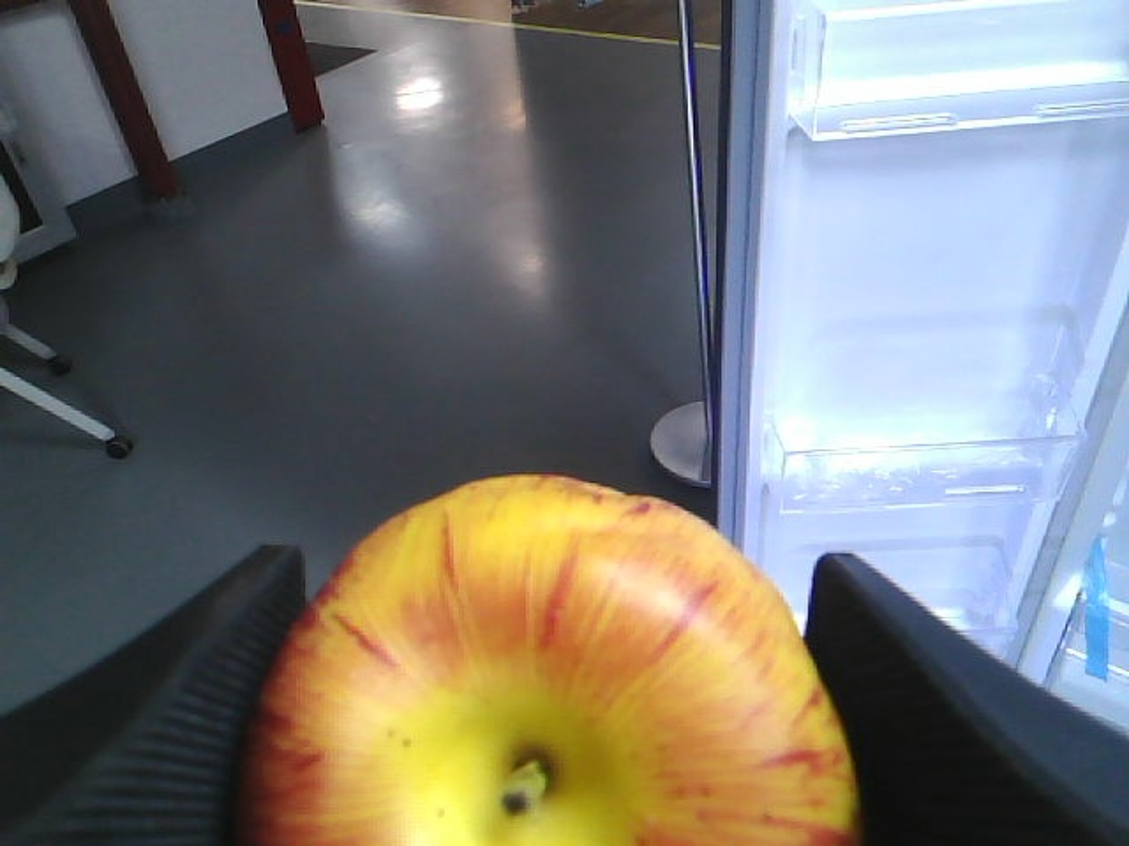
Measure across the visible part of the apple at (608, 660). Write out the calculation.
Real span: about 5.6 cm
Endpoints: (276, 660), (810, 660)
Span in the image = 810 - 276 = 534 px
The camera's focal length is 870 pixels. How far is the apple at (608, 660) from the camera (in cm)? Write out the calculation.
Depth = focal length * real span / span in the image = 870 * 5.6 / 534 = 9.1 cm
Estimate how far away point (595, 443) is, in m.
1.98
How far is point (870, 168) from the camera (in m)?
0.71
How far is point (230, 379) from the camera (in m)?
2.34
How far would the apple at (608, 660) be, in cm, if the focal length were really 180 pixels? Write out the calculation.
Depth = focal length * real span / span in the image = 180 * 5.6 / 534 = 1.9 cm
